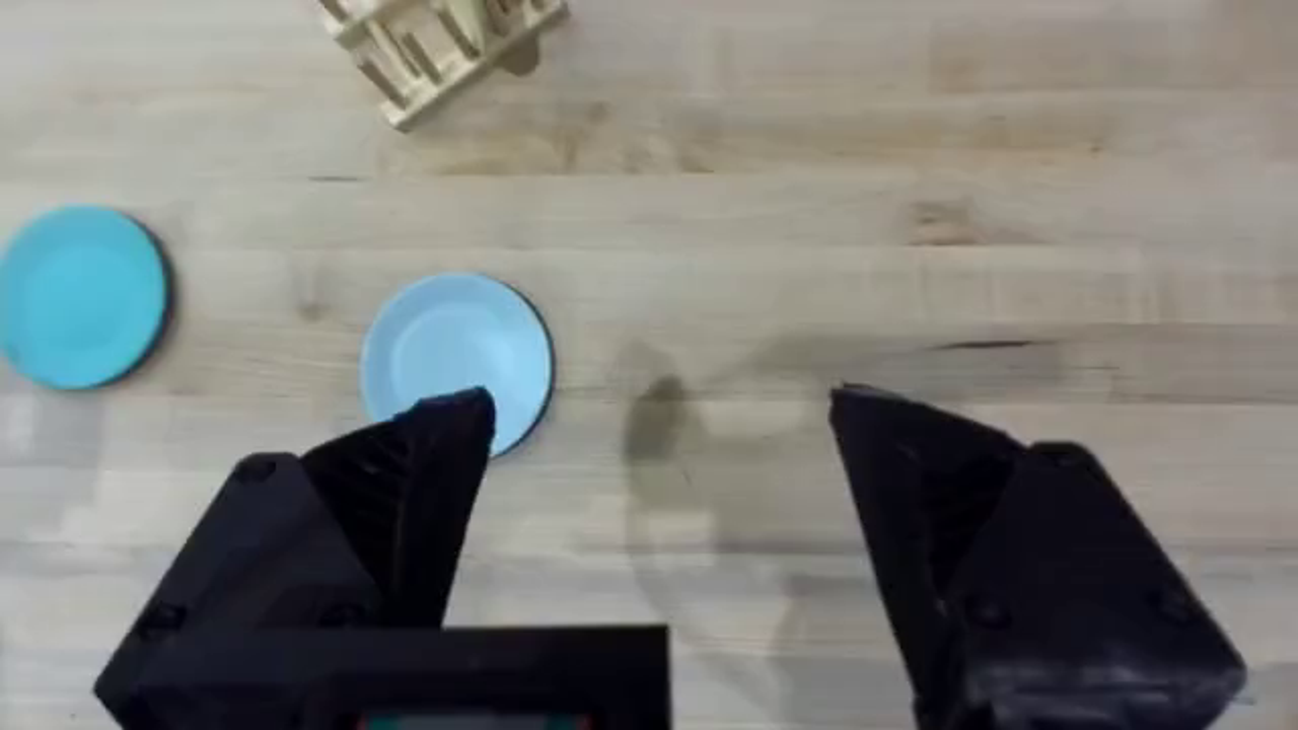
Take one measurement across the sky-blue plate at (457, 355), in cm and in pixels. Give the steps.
True size ~ 11.6 cm
Edges: (370, 330), (552, 385)
Size in the image = sqrt((552 - 370)**2 + (385 - 330)**2) = 190 px
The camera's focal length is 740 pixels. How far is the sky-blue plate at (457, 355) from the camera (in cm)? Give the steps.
Distance from the camera = focal length * true size / size in the image = 740 * 11.6 / 190 = 45.2 cm
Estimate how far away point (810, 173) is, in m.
0.44
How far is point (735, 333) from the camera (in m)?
0.44
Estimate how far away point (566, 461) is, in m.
0.44
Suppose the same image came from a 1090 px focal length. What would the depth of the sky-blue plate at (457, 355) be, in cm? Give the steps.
Distance from the camera = focal length * true size / size in the image = 1090 * 11.6 / 190 = 66.5 cm
